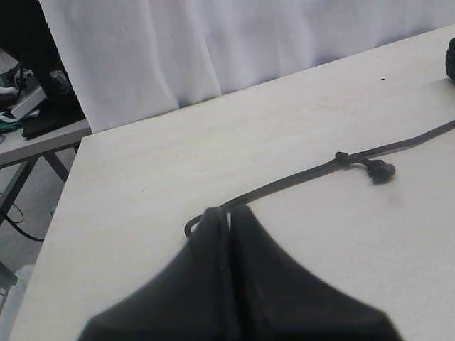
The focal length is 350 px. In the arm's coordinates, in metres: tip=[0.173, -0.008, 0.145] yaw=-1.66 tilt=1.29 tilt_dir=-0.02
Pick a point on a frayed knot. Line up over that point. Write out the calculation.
Frayed knot: at (382, 171)
Going straight down, the gripper lands: below the image
Error right in the image ≈ 0.136 m
Error up in the image ≈ 0.226 m
Image right, in the arm's axes = (cos(yaw), sin(yaw)) = (cos(-1.66), sin(-1.66)) = (-0.089, -0.996)
Image up, in the arm's axes = (-sin(yaw), cos(yaw)) = (0.996, -0.089)
Move = error right × image right + error up × image up = 0.136 × (-0.089, -0.996) + 0.226 × (0.996, -0.089) = (0.213, -0.156) m
Goal = tip + move = (0.173, -0.008) + (0.213, -0.156) = (0.386, -0.164) m
Length of the move = √(0.213² + (-0.156)²) = 0.264 m
Lined up before the move (within 0.02 m)? 0.264 ≥ 0.02, so no
